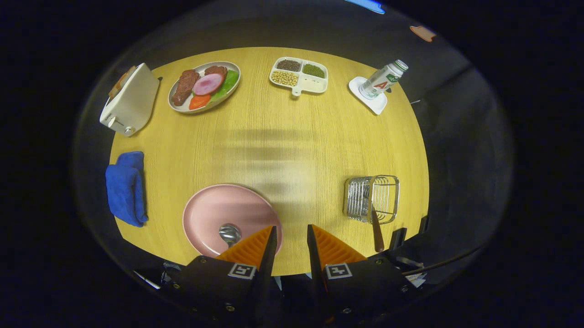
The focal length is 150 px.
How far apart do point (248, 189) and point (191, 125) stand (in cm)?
23.2

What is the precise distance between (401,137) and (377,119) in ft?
0.39

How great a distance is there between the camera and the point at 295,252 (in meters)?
0.27

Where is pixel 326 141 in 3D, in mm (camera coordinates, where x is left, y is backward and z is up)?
(-68, -325, 64)

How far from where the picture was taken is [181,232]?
0.23 meters

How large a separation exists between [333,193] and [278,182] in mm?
120

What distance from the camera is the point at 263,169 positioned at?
0.29m

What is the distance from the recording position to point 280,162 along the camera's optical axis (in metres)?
0.30

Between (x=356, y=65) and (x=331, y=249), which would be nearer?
(x=331, y=249)

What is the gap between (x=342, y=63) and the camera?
15.32 inches

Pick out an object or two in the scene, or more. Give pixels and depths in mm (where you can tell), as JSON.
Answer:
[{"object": "dark wooden handle", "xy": [377, 234], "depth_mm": 175}, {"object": "folded blue cloth", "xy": [125, 187]}]

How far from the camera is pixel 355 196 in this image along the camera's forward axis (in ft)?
0.91

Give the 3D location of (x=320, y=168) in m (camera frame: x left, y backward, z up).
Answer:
(-0.050, -0.309, -0.005)

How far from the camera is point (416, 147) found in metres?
0.40

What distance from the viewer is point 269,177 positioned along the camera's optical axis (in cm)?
28.6

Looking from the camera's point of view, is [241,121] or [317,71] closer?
[241,121]

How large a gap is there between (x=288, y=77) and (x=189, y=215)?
17.35 inches
